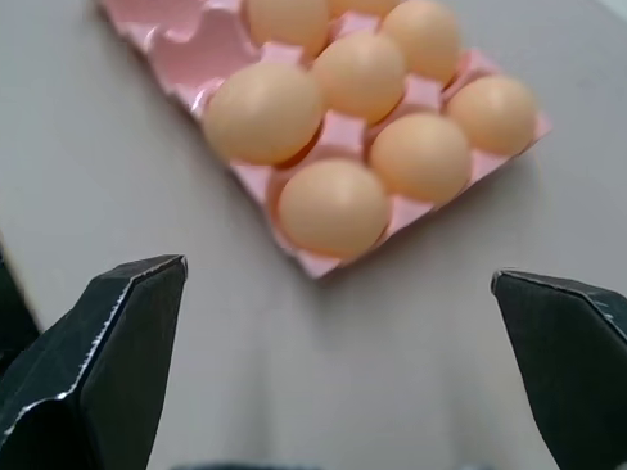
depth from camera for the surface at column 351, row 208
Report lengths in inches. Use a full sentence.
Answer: The surface at column 351, row 208 appears at a camera distance of 7 inches.
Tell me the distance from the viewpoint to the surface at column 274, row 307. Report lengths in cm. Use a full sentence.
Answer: Along the camera's viewing axis, the surface at column 274, row 307 is 20 centimeters out.
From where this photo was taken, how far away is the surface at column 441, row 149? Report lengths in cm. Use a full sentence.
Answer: The z-distance from the camera to the surface at column 441, row 149 is 19 centimeters.
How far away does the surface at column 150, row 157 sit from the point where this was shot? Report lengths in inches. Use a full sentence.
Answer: From where the picture was taken, the surface at column 150, row 157 is about 9 inches away.
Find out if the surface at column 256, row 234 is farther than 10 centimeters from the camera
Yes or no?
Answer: yes
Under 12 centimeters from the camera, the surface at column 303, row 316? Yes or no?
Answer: no
